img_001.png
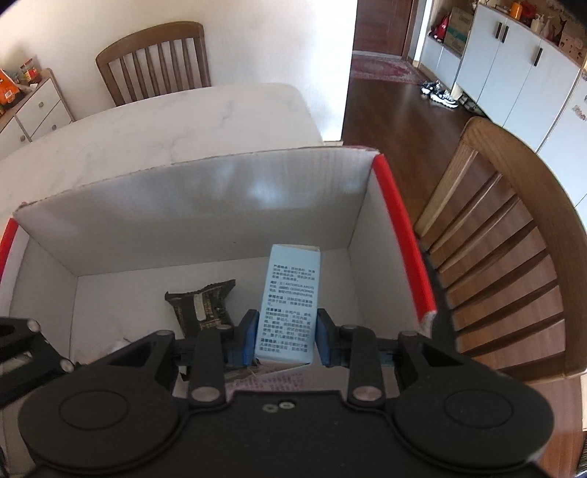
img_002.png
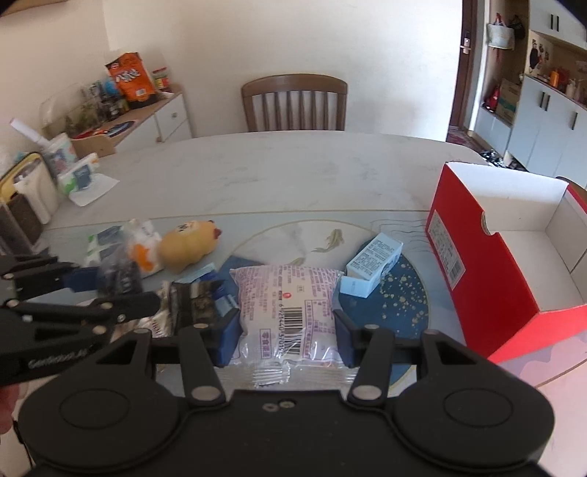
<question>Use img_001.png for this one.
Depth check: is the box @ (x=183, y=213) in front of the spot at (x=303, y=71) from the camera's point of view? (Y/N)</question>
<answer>Y</answer>
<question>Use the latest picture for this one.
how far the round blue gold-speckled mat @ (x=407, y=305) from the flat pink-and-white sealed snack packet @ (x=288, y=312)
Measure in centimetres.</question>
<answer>about 19.6 centimetres</answer>
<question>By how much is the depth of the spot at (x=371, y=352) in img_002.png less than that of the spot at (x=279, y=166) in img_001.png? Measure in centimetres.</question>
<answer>7.3 centimetres</answer>
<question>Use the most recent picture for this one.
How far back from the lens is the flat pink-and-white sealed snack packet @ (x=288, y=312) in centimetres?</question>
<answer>about 13.3 centimetres</answer>
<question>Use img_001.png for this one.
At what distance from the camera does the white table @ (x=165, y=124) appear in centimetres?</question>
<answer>about 34.2 centimetres</answer>
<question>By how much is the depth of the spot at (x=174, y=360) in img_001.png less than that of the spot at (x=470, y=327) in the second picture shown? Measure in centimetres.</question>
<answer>14.9 centimetres</answer>
